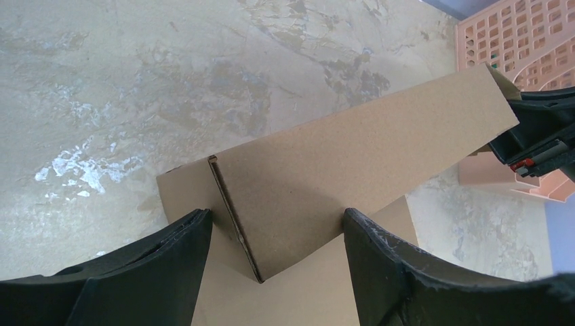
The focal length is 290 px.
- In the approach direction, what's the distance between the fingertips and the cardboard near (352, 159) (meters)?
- Roughly 0.026 meters.
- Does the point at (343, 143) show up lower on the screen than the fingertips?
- No.
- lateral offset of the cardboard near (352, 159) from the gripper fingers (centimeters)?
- My estimate is 4.0 centimeters right.
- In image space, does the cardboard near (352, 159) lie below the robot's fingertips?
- No.
